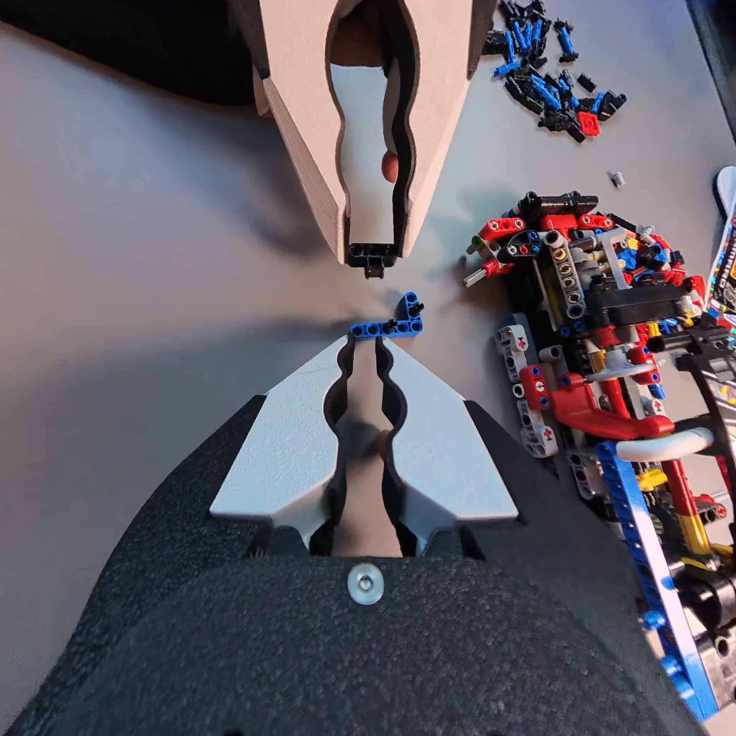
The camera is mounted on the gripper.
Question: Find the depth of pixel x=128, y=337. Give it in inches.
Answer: 5.4

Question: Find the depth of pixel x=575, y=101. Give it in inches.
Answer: 9.3

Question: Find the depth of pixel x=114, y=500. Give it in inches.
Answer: 4.9

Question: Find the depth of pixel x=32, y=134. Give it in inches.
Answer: 5.6

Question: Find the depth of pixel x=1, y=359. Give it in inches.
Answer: 4.9

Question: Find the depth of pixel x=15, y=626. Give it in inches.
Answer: 4.3

